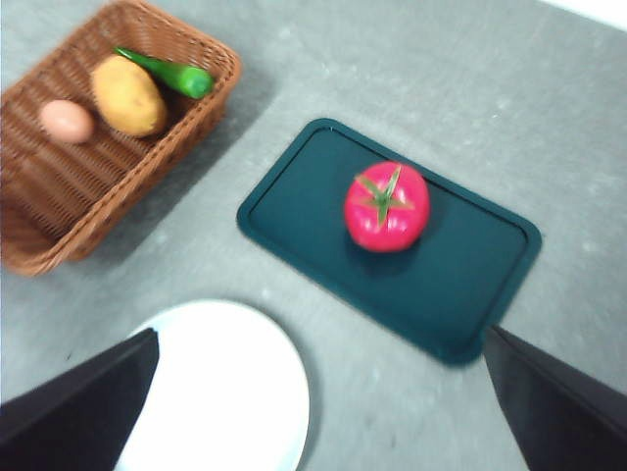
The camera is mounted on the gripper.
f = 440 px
If this picture were rotated 180 degrees, would the tomato at pixel x=386, y=206 end up to the left or right of the egg at pixel x=67, y=121? -> left
If your backpack had only a little room left, which would be easier to squeeze in: the dark tray at pixel x=460, y=285 or the egg at pixel x=67, y=121? -> the egg
In a coordinate system for this image where y increases upward, would the tomato at pixel x=386, y=206 get a higher y value than the egg at pixel x=67, y=121? -> no
If both were moved onto an empty tray, which would take up more of its surface, the egg at pixel x=67, y=121 or the dark tray at pixel x=460, y=285? -> the dark tray
To line the tomato at pixel x=386, y=206 up vertically with the egg at pixel x=67, y=121 in the picture, must the tomato at pixel x=386, y=206 slide to the right? -> no
